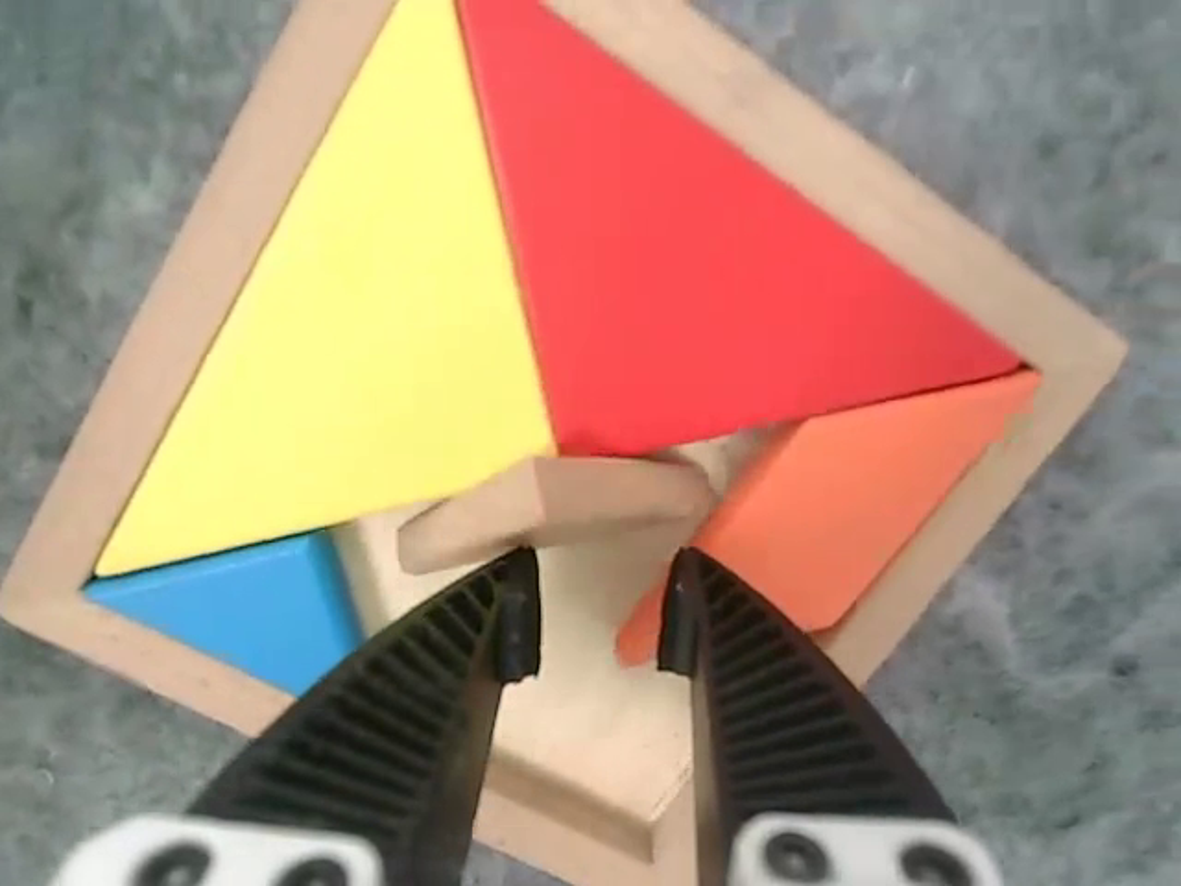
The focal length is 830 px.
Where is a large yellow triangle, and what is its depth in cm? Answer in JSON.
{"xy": [366, 383], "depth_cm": 11.5}
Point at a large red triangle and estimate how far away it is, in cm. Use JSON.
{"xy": [703, 305], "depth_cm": 11.5}
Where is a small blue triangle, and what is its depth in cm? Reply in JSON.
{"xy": [261, 608], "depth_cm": 12.4}
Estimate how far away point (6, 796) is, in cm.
13.9
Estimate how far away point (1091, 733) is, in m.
0.152
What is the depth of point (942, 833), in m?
0.076
